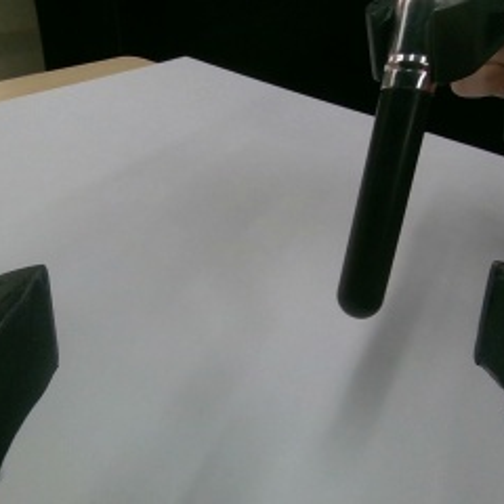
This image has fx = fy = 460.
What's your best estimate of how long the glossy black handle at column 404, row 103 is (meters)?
It's about 0.075 m long.

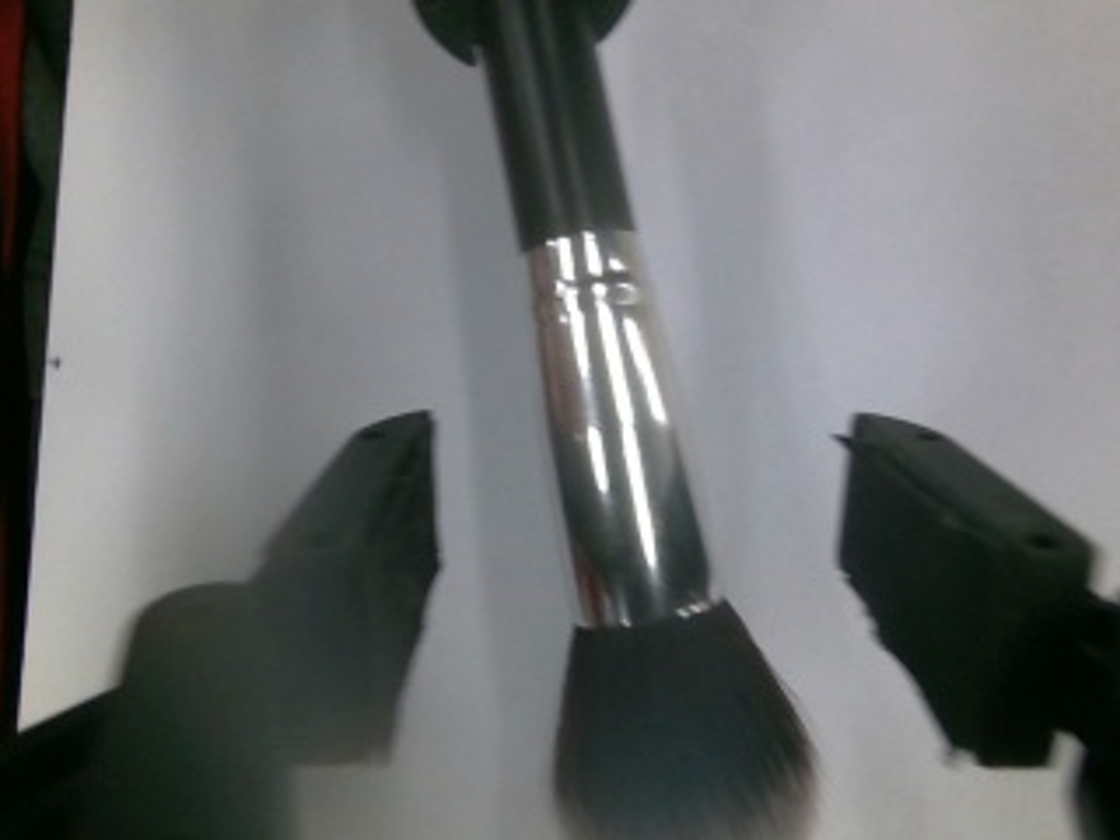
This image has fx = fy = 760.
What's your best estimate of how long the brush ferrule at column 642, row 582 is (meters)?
It's about 0.049 m long.

